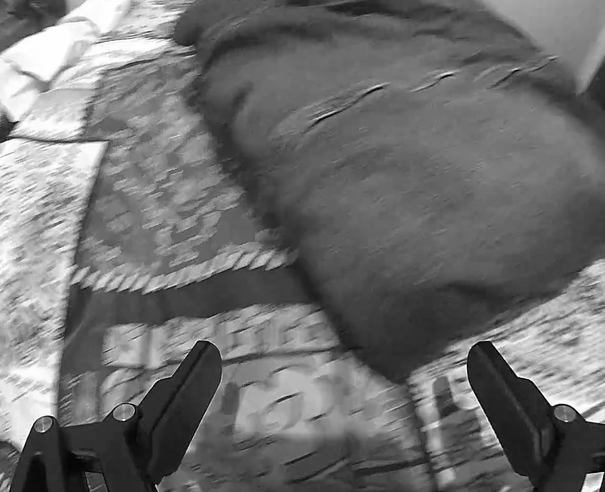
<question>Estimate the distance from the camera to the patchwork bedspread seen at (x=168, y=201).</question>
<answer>22.6 cm</answer>
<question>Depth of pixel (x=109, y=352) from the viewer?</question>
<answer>16.7 cm</answer>
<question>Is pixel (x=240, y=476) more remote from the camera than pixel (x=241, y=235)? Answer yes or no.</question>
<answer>no</answer>
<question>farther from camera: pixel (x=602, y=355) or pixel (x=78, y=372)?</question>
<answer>pixel (x=78, y=372)</answer>
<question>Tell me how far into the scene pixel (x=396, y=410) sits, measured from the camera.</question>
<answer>12.8 cm</answer>
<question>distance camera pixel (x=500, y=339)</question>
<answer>13.7 cm</answer>
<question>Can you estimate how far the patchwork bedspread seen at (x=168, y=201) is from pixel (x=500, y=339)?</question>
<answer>23.3 cm</answer>
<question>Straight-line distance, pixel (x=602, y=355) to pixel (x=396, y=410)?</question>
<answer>13.3 cm</answer>
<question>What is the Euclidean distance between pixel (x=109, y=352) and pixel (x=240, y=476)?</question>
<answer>10.8 cm</answer>
